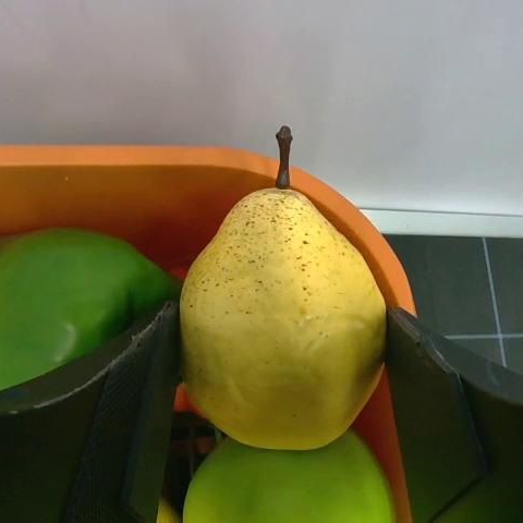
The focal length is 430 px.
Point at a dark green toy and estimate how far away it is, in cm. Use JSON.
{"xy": [43, 294], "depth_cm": 12.6}
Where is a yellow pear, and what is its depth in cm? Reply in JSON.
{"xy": [282, 316], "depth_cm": 11.3}
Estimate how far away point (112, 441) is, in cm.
8.5
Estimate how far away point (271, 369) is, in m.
0.11
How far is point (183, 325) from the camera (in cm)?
12.7
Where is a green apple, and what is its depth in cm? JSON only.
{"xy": [288, 491], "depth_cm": 13.0}
